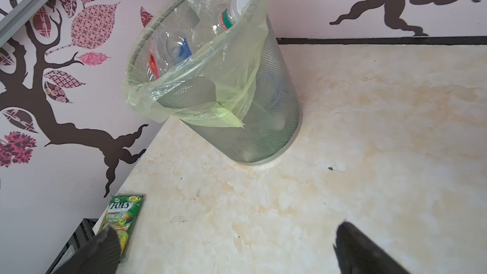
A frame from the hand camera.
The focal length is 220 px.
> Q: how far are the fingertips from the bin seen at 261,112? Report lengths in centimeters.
28.9 centimeters
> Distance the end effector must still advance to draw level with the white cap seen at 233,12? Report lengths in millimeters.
282 millimeters
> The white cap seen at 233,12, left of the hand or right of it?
right
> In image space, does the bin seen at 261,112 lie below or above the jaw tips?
above
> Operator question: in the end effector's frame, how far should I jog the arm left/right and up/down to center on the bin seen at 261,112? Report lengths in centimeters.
right: 6.3 centimeters; down: 8.6 centimeters
